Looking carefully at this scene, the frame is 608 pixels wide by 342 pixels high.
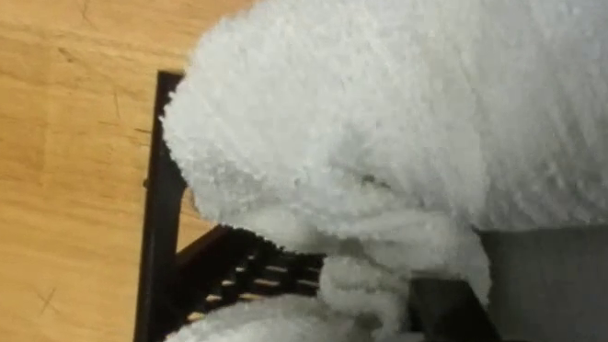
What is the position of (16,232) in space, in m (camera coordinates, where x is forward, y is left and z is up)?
(0.337, 0.143, -0.031)

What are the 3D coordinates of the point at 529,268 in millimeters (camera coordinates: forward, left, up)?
(163, -56, -24)

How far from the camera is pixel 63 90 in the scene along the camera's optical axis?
1.057 ft

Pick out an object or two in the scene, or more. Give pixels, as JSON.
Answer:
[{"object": "box", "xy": [154, 266]}]

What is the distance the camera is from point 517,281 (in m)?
0.17

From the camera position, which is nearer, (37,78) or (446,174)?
(446,174)

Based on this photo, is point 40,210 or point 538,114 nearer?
point 538,114

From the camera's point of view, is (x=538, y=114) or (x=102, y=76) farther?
(x=102, y=76)

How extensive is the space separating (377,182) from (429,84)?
26 mm

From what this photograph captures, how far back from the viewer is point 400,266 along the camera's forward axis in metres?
0.16

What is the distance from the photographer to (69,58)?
319mm

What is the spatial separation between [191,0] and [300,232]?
0.549 ft

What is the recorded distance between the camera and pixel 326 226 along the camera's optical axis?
0.17 meters

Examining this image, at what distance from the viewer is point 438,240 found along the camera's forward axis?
0.517 feet

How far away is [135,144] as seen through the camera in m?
0.32

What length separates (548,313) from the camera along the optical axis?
16.1 centimetres

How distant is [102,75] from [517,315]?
226 millimetres
